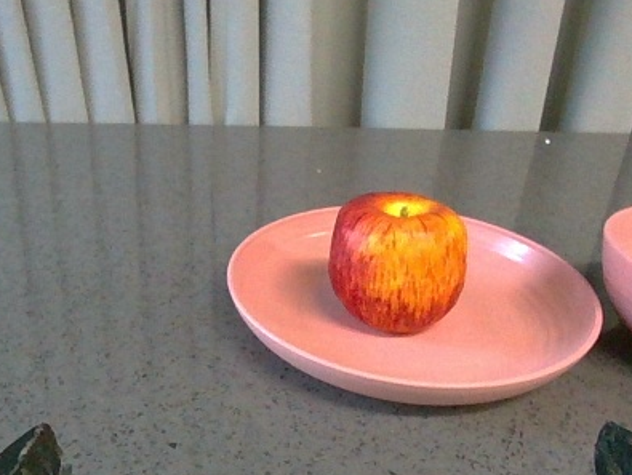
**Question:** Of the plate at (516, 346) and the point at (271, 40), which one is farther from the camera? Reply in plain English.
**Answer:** The point at (271, 40) sits farther back.

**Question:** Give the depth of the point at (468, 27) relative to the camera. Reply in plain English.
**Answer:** 73.3 centimeters from the camera.

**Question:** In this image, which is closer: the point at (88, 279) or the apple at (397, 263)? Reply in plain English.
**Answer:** The nearer one is the apple at (397, 263).

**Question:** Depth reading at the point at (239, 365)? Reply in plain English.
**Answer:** That's 31.1 centimeters.

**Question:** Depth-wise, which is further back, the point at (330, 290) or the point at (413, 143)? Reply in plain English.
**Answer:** Farther: the point at (413, 143)

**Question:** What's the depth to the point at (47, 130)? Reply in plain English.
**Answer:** I'd say 67.0 centimeters.

